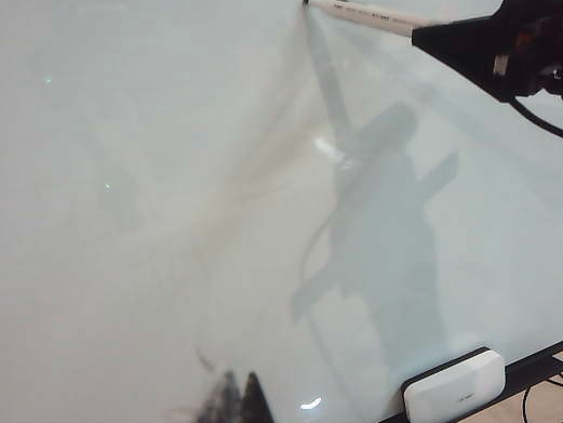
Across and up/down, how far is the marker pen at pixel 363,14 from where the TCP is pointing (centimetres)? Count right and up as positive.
6.5, 1.7
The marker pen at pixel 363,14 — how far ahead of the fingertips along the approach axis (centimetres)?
32.9
